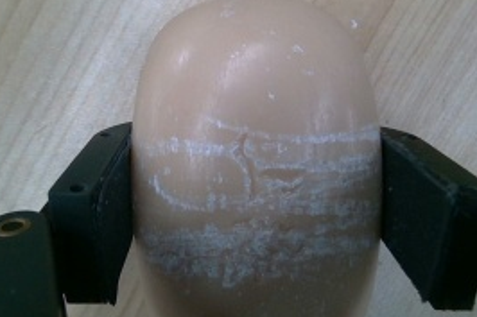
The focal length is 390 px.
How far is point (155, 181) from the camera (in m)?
0.07
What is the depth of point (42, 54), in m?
0.11
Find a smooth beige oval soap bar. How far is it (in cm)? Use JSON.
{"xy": [257, 133], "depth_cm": 6.7}
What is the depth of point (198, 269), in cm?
7.1
